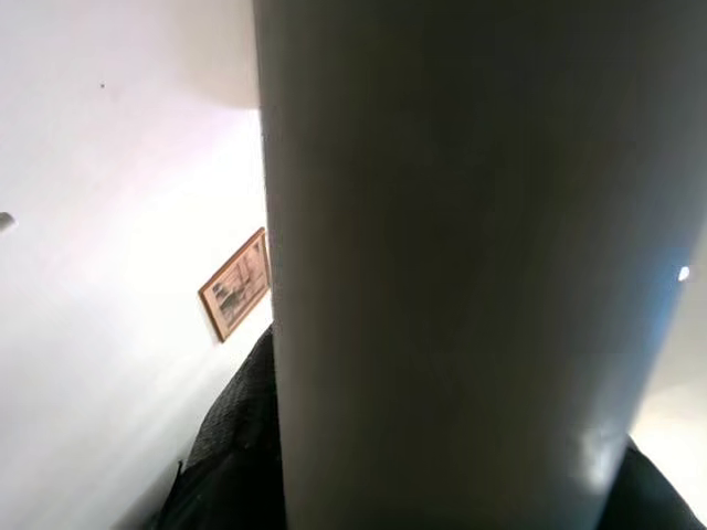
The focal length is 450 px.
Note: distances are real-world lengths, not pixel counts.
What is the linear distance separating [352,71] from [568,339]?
3.9cm

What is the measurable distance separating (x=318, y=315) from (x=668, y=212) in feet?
0.141

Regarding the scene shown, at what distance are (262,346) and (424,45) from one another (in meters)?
0.056

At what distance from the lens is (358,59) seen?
4.5 centimetres

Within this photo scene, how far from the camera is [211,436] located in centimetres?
6.4

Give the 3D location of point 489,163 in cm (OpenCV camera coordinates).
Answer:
(1.3, -1.1, 4.6)

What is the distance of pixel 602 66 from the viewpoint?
0.044 m

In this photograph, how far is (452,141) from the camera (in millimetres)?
46

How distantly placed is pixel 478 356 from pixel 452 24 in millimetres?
36

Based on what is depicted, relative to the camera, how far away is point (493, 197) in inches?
1.84

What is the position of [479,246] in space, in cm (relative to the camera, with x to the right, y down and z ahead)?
(1.3, -0.2, 4.8)

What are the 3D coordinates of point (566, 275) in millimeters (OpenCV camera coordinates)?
(23, 1, 50)

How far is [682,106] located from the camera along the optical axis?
0.156ft

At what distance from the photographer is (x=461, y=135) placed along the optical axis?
4.6cm

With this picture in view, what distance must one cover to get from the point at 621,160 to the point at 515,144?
12mm

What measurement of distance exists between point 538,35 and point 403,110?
0.014 metres

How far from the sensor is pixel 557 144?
0.150 feet

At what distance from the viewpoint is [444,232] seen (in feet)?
0.158
